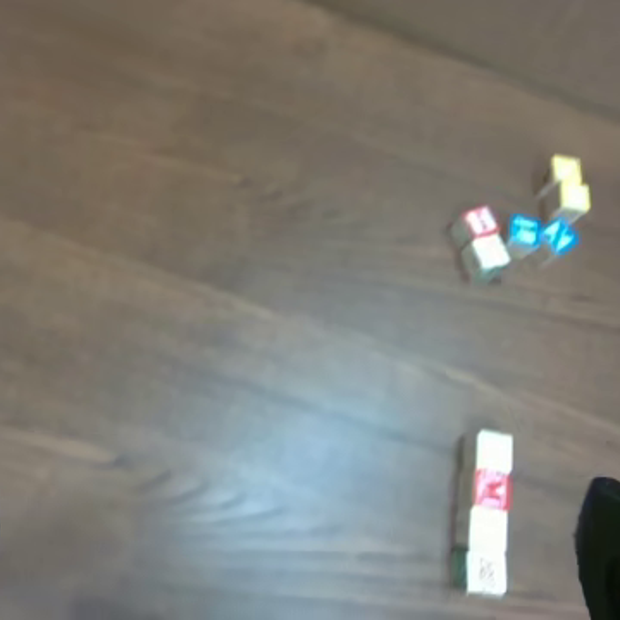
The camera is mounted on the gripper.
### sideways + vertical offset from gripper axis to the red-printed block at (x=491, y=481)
right 174 millimeters, down 252 millimeters

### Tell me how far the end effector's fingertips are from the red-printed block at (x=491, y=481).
~413 millimeters

